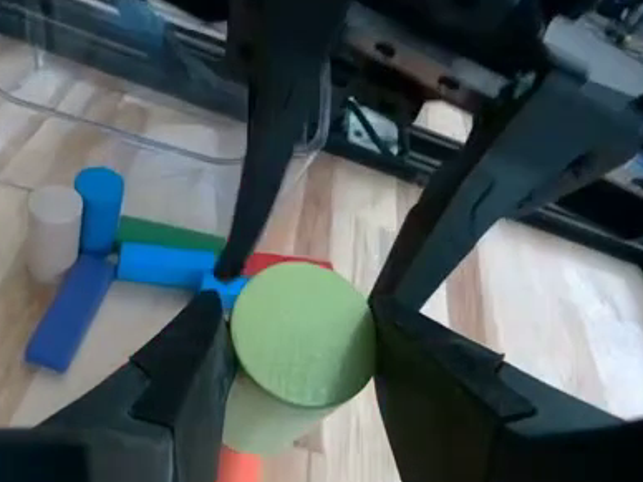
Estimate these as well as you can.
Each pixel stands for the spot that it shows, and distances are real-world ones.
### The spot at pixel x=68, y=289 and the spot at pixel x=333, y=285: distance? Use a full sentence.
The distance of the spot at pixel x=68, y=289 from the spot at pixel x=333, y=285 is about 25.2 cm.

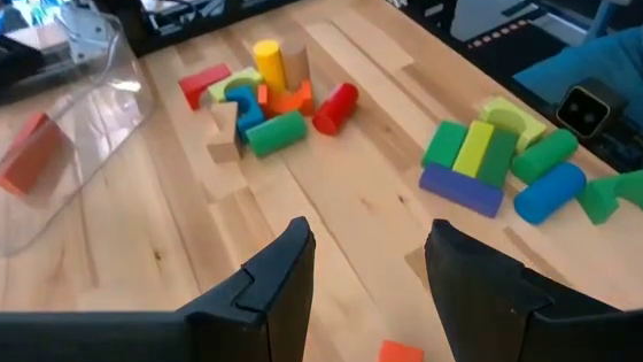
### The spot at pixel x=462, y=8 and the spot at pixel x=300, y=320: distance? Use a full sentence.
The distance of the spot at pixel x=462, y=8 from the spot at pixel x=300, y=320 is about 228.9 cm.

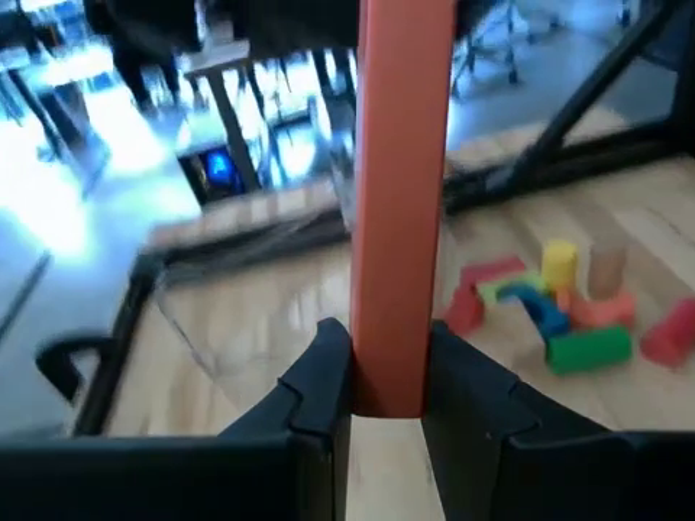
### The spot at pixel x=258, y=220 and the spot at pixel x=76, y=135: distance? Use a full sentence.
The distance of the spot at pixel x=258, y=220 from the spot at pixel x=76, y=135 is about 388.1 cm.

